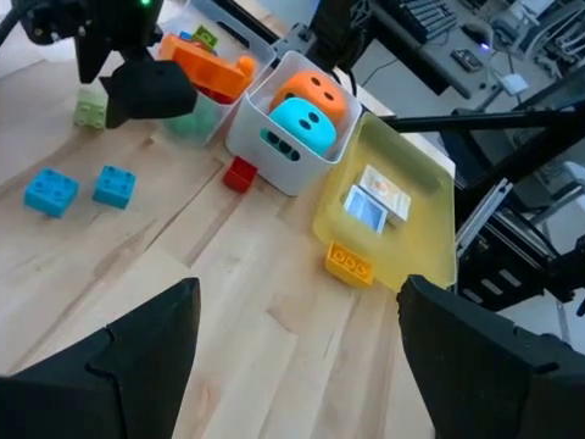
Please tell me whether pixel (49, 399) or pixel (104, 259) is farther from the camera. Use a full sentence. Between pixel (49, 399) and pixel (104, 259), the object deeper in the scene is pixel (104, 259).
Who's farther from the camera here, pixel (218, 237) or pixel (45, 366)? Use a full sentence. Of pixel (218, 237) and pixel (45, 366), the one farther from the camera is pixel (218, 237).
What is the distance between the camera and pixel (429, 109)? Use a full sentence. The range from the camera to pixel (429, 109) is 44.2 in.
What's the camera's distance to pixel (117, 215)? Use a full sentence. From where the picture was taken, pixel (117, 215) is about 14.6 in away.
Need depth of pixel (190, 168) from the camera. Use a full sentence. Looking through the camera, pixel (190, 168) is about 18.0 in away.
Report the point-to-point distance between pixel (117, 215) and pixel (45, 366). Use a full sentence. In the real scene, pixel (117, 215) and pixel (45, 366) are separated by 13.4 in, point to point.
